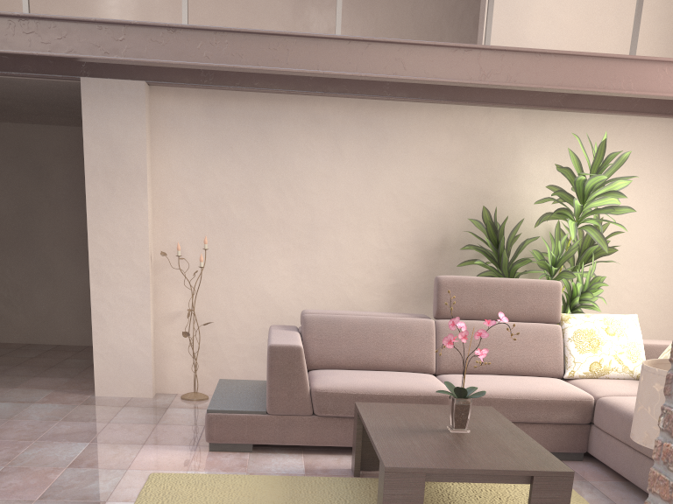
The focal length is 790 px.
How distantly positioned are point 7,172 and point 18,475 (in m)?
5.03

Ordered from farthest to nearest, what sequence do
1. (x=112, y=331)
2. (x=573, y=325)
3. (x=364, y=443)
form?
(x=112, y=331), (x=573, y=325), (x=364, y=443)

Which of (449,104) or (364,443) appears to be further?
(449,104)

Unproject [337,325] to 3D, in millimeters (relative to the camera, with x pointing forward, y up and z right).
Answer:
(4814, -422, 8)

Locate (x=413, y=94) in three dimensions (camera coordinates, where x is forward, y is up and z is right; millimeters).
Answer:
(5839, 995, 511)

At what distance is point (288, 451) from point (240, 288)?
1795 mm

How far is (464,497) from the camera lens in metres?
3.53

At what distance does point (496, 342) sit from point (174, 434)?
6.54 feet

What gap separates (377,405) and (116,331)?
2.40 metres

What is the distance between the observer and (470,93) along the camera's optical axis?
587cm

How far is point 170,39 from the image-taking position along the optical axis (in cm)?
505

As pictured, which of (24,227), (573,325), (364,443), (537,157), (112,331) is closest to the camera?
(364,443)

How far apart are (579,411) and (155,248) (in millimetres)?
3088

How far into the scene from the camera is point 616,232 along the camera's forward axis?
5.69m

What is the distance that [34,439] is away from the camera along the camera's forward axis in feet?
14.0

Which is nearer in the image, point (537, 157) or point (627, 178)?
point (627, 178)

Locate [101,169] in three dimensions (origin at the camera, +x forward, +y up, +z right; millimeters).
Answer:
(5538, 506, -1524)

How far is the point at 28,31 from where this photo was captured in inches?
196

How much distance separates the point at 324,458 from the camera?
4.13 metres

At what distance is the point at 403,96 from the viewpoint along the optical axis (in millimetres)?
5835

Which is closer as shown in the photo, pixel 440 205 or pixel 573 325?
pixel 573 325

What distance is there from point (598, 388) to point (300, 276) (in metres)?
2.28

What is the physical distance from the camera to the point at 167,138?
5.75m
